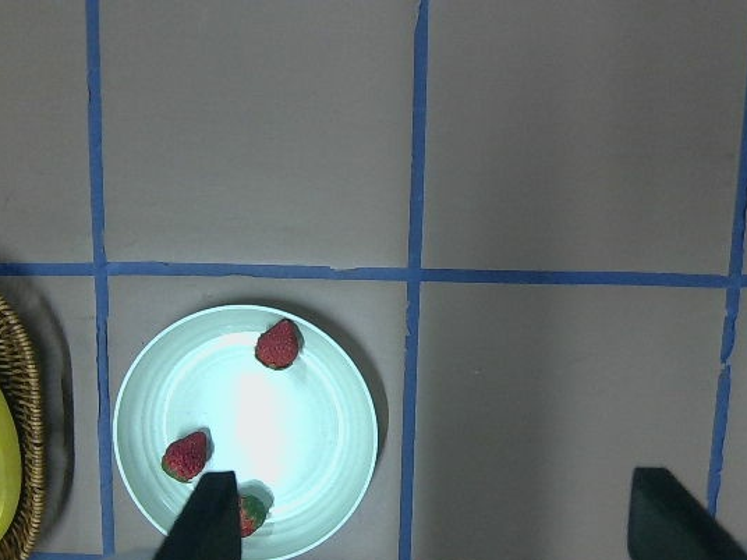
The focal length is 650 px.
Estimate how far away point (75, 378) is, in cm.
50.6
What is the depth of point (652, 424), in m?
0.500
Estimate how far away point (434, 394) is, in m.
0.501
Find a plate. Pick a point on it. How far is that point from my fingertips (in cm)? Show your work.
Where the fingertips would meet: at (432, 489), depth ≈ 15.9 cm
Plate: at (296, 428), depth ≈ 50.0 cm
Ahead = object depth - fingertip depth = 50.0 - 15.9 = 34.1 cm
Right of the fingertips ≈ -8.0 cm
Down from the fingertips ≈ 3.5 cm
Straight-line distance = sqrt(ahead^2 + right^2 + down^2) = sqrt(34.1^2 + (-8.0)^2 + 3.5^2) = 35.2 cm
